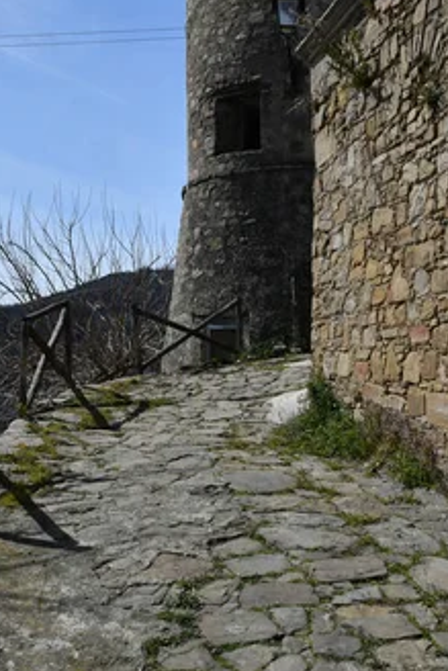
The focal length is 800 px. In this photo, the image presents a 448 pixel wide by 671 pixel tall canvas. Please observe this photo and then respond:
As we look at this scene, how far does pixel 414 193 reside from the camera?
478cm

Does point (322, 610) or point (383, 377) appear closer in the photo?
point (322, 610)

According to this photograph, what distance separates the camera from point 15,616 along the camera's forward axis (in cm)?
278

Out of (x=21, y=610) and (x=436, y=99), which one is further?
(x=436, y=99)

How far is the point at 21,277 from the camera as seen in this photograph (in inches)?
557

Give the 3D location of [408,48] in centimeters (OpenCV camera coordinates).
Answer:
(113, -177, 484)

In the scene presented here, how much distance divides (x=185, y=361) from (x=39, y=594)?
9705mm

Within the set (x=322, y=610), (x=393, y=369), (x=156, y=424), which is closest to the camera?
(x=322, y=610)

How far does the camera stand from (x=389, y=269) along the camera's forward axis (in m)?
5.14

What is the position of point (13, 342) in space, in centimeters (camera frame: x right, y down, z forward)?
(-349, 11, 1371)

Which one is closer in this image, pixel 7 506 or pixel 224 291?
pixel 7 506

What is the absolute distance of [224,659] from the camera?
8.05 feet

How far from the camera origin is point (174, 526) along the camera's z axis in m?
3.85

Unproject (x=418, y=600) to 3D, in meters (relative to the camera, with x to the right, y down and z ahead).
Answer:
(0.72, 0.98, 2.92)

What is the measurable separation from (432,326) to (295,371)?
179 inches

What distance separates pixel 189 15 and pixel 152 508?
36.5ft

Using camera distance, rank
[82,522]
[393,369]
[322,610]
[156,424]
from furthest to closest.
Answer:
[156,424]
[393,369]
[82,522]
[322,610]

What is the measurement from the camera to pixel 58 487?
470 centimetres

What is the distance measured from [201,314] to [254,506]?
819 cm

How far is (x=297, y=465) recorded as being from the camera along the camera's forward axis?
17.1ft

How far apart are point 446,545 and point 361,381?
2.13 metres

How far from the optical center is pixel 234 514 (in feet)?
13.3

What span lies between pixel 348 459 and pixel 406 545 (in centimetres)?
180
